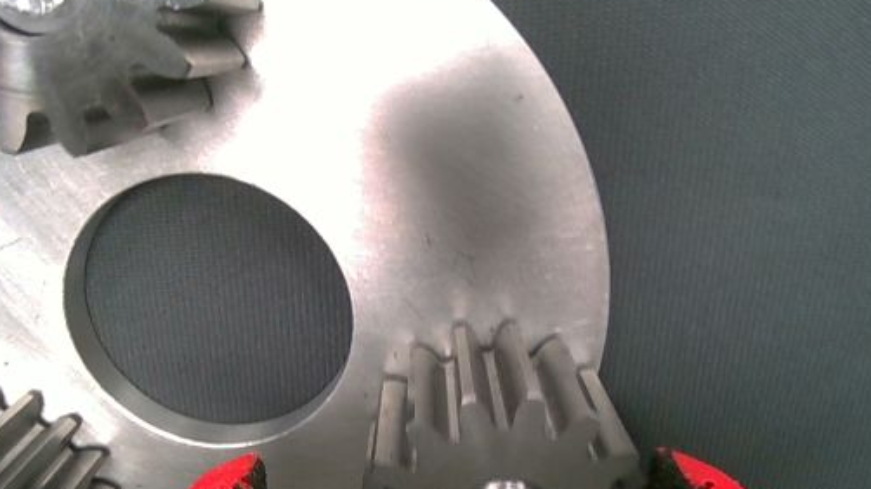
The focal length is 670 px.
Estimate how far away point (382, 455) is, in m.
0.092
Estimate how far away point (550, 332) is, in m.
0.114
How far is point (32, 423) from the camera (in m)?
0.117
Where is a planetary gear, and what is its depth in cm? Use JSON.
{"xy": [502, 481], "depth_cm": 9.1}
